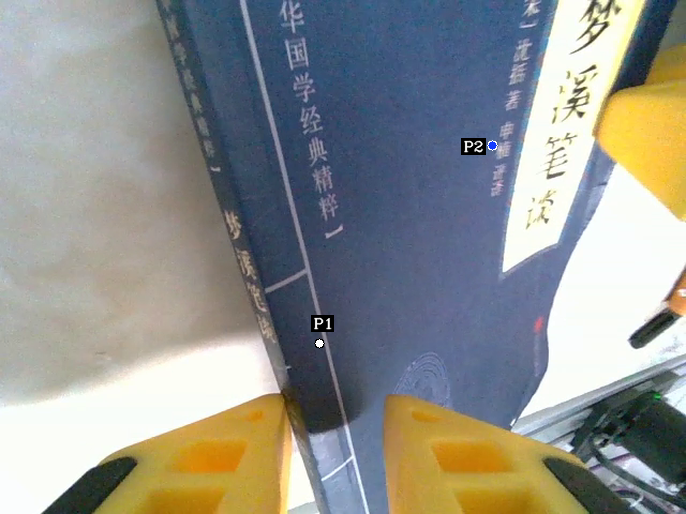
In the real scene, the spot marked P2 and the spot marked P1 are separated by 2.6 inches, point to point.
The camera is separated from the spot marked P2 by 4.2 inches.
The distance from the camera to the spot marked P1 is 3.6 inches.
